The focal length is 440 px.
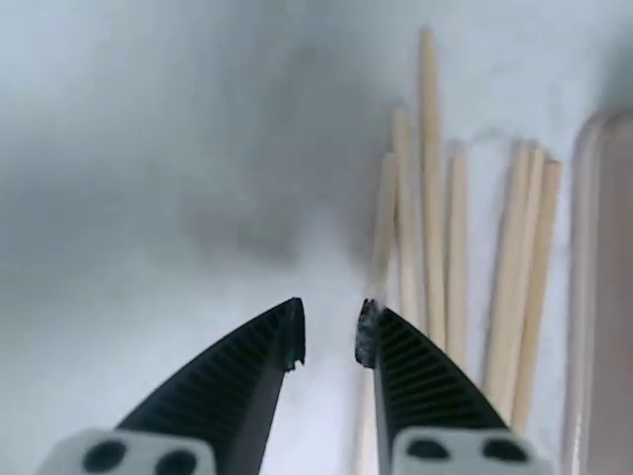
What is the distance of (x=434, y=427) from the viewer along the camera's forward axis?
8.5 centimetres

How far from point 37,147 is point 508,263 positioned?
0.520 feet

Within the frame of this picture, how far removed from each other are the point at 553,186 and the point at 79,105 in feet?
0.519

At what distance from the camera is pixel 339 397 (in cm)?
15.9

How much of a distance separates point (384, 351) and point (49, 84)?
122mm

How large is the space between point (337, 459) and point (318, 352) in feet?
0.134

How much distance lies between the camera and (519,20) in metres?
0.152

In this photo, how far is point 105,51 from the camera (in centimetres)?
13.3

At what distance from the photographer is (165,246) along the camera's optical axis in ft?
0.471

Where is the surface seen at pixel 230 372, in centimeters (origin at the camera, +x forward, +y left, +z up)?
(10.2, 2.2, -3.1)

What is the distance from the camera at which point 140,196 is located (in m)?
0.140

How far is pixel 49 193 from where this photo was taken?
0.135 m

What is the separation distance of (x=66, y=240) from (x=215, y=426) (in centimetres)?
8.6

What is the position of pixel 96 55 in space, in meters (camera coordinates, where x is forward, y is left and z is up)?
(0.132, 0.068, 0.054)

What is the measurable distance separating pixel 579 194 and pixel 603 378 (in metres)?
0.072

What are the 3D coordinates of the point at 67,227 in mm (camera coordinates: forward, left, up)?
(138, 79, 3)

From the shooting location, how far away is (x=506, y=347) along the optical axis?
0.165 metres

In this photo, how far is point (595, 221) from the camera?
16.2 centimetres
